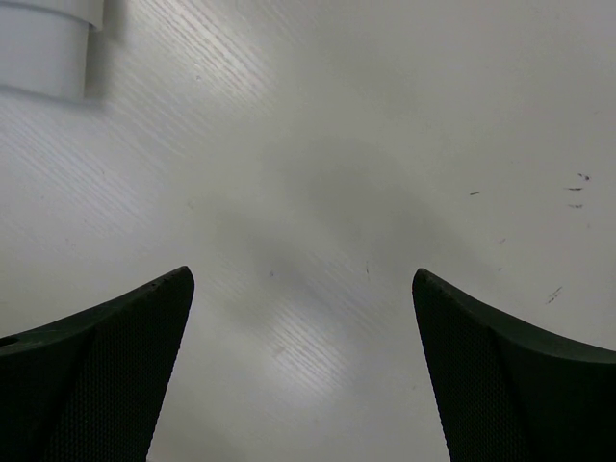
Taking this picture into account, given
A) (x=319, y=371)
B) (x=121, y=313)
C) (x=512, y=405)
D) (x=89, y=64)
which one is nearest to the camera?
(x=512, y=405)

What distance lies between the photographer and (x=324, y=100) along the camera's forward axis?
0.250 m

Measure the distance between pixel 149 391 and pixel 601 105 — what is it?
33.1cm

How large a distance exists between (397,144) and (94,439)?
0.233 metres

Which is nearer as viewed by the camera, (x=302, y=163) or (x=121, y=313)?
(x=121, y=313)

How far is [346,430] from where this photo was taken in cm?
32.7

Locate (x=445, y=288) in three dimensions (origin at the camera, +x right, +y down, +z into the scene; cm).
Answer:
(4.1, 1.9, 11.9)

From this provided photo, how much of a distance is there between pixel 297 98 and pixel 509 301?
0.232m

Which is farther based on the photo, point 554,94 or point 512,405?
point 554,94

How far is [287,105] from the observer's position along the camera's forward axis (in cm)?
24.8

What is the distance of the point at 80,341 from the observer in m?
0.079

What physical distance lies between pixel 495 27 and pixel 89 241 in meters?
0.311

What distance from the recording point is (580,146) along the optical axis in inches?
10.91

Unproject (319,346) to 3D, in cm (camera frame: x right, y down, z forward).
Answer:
(0.2, 9.4, 30.1)

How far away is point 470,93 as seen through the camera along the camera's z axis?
259 mm

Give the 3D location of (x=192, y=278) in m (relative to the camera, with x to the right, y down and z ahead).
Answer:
(-0.049, 0.020, 0.149)

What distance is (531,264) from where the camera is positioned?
11.80 inches

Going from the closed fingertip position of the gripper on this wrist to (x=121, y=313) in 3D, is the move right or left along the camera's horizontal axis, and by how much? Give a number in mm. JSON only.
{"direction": "left", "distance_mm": 44}

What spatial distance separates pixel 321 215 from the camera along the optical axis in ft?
0.889

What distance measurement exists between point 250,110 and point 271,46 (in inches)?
1.63

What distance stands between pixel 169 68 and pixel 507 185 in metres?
0.248

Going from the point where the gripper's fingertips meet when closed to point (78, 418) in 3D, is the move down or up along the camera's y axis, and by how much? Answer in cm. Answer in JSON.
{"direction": "down", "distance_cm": 2.1}

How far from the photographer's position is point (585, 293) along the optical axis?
31.3cm

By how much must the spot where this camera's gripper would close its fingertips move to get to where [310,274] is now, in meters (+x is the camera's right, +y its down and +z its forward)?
(0.001, 0.016, 0.134)

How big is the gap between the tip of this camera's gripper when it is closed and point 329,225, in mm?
127

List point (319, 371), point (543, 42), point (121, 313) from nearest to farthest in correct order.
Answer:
point (121, 313) → point (543, 42) → point (319, 371)

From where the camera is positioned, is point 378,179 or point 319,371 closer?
point 378,179
